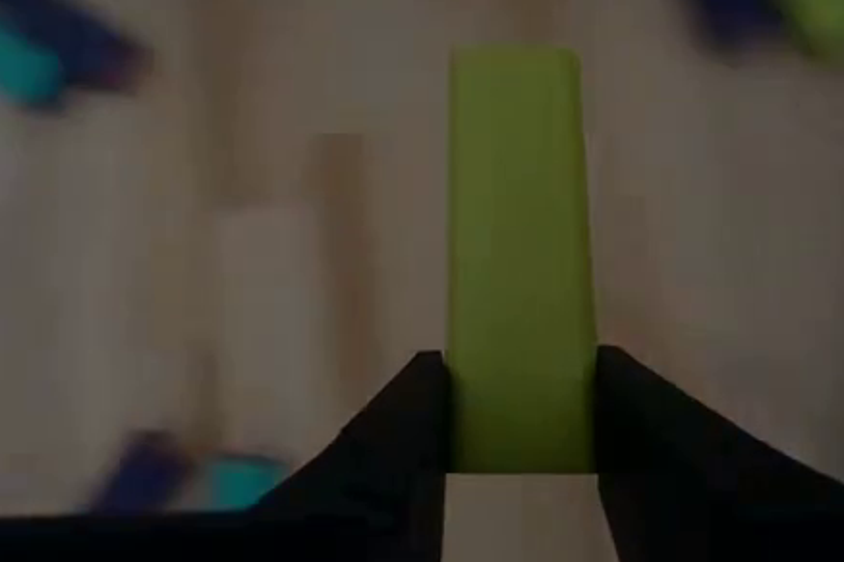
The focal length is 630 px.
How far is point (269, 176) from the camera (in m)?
0.26
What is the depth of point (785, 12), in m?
0.21
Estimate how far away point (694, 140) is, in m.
0.23
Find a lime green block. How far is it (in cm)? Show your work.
Pixel: (522, 331)
Opposite edges: (521, 47), (521, 472)
Apparent size = 472 - 47 = 425 px
Real size: about 7.0 cm
Depth = focal length * real size / apparent size = 630 * 7.0 / 425 = 10.4 cm
